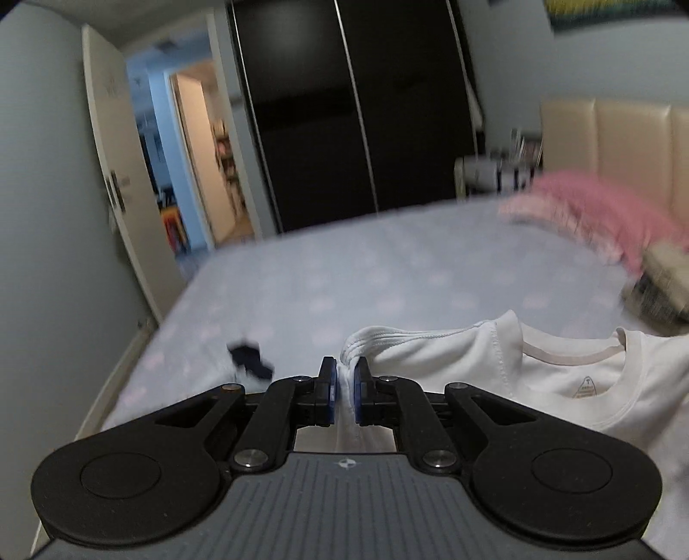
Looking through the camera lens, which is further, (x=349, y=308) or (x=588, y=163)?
(x=588, y=163)

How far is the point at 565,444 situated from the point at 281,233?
2.45 meters

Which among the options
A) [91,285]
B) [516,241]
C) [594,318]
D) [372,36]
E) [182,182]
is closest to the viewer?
[594,318]

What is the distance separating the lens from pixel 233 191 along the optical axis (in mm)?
3984

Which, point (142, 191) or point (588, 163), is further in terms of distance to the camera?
point (142, 191)

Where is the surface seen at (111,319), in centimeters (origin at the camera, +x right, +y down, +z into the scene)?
(-132.6, 17.5, 145.2)

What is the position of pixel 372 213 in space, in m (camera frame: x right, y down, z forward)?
(0.197, -0.573, 2.419)

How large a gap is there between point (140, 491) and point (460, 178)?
2428 millimetres

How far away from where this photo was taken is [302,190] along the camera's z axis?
2284 millimetres

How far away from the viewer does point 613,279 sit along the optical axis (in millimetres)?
682

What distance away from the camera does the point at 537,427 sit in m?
0.06

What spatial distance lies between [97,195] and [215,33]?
4.497ft

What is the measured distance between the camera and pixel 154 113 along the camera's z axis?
2788 millimetres

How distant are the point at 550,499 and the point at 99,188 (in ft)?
6.88

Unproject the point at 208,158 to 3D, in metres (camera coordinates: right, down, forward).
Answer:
(-1.622, -1.520, 3.300)

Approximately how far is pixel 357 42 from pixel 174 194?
8.528 feet

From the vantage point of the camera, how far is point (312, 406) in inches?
3.74

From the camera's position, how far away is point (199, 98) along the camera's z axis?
297.5 cm

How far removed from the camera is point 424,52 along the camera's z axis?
1887 millimetres

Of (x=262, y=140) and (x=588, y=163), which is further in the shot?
(x=262, y=140)

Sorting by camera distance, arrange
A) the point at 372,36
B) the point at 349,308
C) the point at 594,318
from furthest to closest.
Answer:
the point at 372,36, the point at 349,308, the point at 594,318

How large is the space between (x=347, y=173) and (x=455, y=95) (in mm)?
1072

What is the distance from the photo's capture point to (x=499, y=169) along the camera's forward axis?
1628 mm
